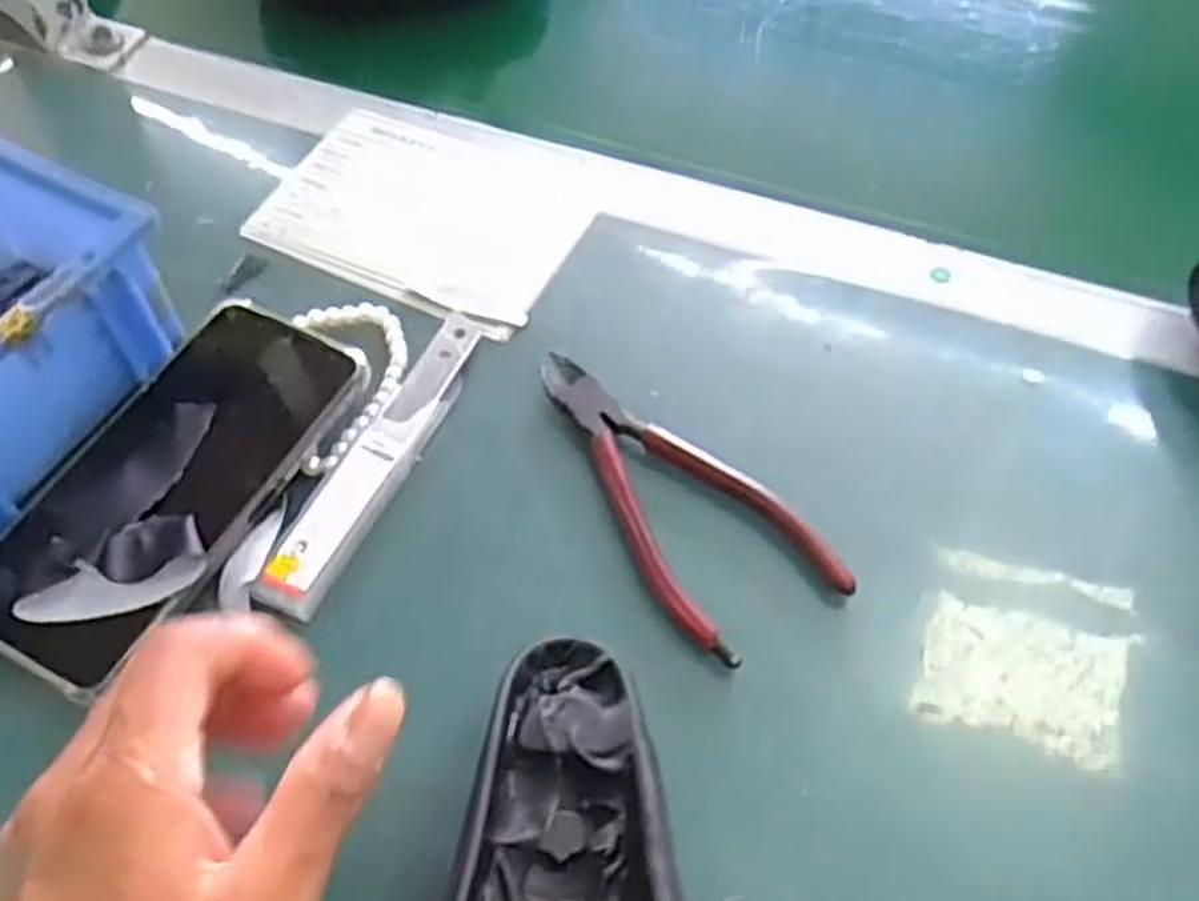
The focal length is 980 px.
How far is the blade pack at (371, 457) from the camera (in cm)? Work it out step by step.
Edges: (470, 320), (273, 610)
Physical span across the line of sight ≈ 14.3 cm
Apparent span = √((470 − 273)² + (610 − 320)²) = 351 px
Depth = focal length × physical span ÷ apparent span = 980 × 14.3 ÷ 351 = 39.9 cm
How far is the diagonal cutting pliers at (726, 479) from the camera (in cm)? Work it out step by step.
Edges: (547, 355), (854, 592)
Physical span across the line of sight ≈ 15.7 cm
Apparent span = √((854 − 547)² + (592 − 355)²) = 388 px
Depth = focal length × physical span ÷ apparent span = 980 × 15.7 ÷ 388 = 39.7 cm
